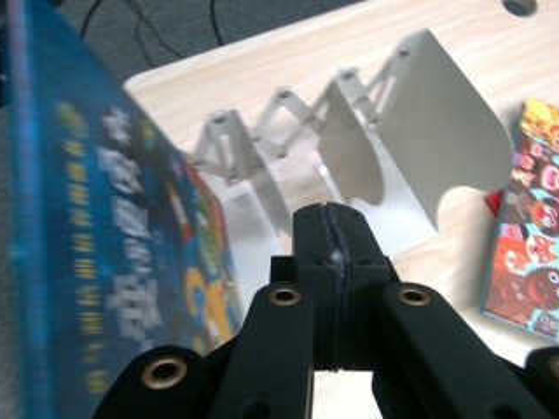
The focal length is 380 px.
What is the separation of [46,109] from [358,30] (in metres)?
0.461

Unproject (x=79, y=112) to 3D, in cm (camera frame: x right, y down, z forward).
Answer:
(-8.3, -4.0, 16.0)

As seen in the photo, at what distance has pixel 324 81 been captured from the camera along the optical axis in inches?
18.83

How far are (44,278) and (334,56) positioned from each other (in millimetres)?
459

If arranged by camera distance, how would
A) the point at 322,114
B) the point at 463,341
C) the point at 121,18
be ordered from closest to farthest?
1. the point at 463,341
2. the point at 322,114
3. the point at 121,18

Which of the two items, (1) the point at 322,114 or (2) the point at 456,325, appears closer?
(2) the point at 456,325

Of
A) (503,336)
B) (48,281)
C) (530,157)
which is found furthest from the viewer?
(530,157)

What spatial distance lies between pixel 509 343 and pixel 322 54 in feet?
1.309

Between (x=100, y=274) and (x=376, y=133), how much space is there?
37.0 cm

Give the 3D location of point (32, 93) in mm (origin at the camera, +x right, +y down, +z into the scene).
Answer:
(-84, -39, 131)

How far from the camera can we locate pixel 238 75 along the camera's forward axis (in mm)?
480

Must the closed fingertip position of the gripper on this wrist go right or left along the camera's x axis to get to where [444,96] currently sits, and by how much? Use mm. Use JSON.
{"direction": "right", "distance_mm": 123}

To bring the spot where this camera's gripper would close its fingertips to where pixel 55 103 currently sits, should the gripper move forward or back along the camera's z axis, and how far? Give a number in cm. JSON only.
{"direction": "forward", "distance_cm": 3.0}

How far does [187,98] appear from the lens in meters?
0.469

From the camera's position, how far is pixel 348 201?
419mm

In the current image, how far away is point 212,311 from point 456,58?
1.471 feet

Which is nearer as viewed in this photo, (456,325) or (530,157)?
(456,325)

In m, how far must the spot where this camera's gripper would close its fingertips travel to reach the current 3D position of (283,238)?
0.299

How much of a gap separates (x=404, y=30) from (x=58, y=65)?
47.2 centimetres

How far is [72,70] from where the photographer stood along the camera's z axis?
163 mm

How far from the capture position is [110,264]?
0.495 ft

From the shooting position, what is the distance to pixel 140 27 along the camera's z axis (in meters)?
1.317

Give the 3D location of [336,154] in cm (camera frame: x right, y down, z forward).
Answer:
(5.6, -5.4, 37.3)

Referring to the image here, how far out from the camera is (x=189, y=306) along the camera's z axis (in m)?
0.226

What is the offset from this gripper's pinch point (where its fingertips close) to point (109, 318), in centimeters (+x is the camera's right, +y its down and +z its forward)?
(-7.5, 3.2, 2.5)

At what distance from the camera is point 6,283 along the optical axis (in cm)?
103.8

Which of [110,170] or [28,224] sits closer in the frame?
[28,224]
